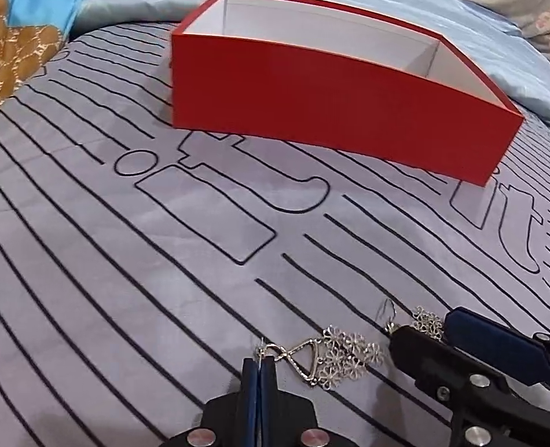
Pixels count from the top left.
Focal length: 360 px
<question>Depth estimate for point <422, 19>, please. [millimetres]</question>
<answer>516</answer>
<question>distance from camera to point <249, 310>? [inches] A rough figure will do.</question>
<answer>6</answer>
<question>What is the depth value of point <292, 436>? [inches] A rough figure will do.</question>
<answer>3</answer>
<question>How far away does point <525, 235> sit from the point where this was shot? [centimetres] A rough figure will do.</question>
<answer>21</answer>
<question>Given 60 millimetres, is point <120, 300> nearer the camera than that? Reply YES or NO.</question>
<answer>NO</answer>
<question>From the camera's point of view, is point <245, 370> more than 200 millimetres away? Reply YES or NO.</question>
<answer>NO</answer>
